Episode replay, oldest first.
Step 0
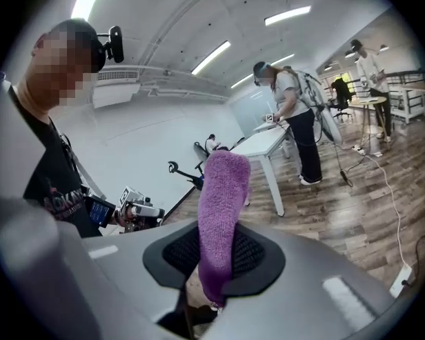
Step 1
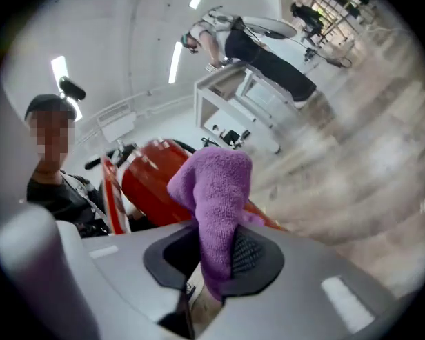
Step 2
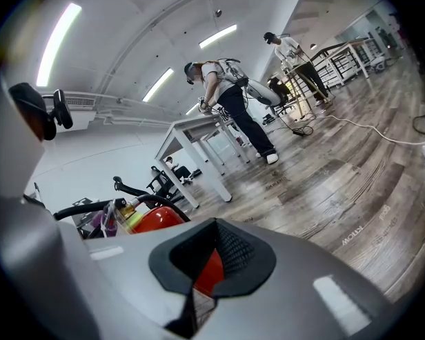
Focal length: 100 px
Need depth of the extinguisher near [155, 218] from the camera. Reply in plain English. The camera is 0.13 m from the extinguisher near [155, 218].
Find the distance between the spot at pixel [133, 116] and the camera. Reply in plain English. 2.97 m or so.
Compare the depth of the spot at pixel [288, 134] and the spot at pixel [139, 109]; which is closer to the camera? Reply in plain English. The spot at pixel [288, 134] is the nearer one.
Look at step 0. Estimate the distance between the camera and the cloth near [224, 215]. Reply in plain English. The depth is 0.08 m.
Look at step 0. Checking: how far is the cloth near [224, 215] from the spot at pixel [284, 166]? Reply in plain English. Roughly 2.02 m in a straight line.
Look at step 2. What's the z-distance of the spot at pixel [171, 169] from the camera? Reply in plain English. Depth: 3.01 m.
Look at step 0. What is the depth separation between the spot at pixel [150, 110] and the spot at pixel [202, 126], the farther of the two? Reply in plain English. 1.41 m, approximately.
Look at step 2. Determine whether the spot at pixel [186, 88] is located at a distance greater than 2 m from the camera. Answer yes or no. yes
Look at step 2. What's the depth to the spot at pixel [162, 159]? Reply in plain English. The camera is 1.07 m from the spot at pixel [162, 159].
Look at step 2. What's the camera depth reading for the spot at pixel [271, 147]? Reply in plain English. It's 0.93 m away.
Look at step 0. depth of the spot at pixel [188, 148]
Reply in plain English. Close to 3.10 m.
